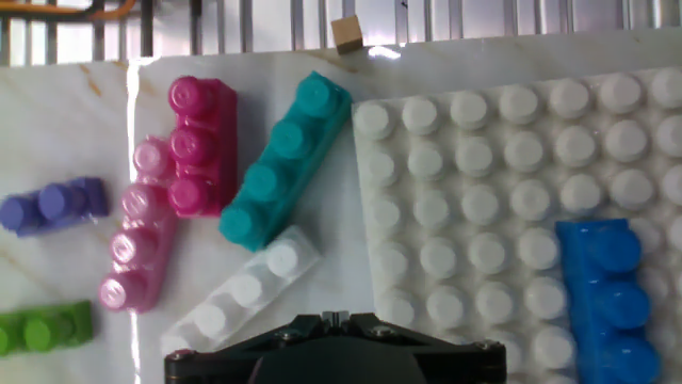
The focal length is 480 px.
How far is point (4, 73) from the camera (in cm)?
38.8
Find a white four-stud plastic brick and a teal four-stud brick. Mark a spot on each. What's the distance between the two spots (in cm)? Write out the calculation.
White four-stud plastic brick: pixel (244, 290), depth ≈ 32.9 cm
Teal four-stud brick: pixel (285, 160), depth ≈ 31.9 cm
Difference in the image plane ≈ 9.3 cm
Depth difference = 32.9 − 31.9 = 1.0 cm
Total distance = √(difference in the image plane² + depth difference²) = √(9.3² + 1.0²) = 9.4 cm
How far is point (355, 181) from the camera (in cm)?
36.1
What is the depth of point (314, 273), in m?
0.362
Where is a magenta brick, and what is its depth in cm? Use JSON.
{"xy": [199, 144], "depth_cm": 31.5}
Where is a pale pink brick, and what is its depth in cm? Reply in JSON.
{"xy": [140, 230], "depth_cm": 34.1}
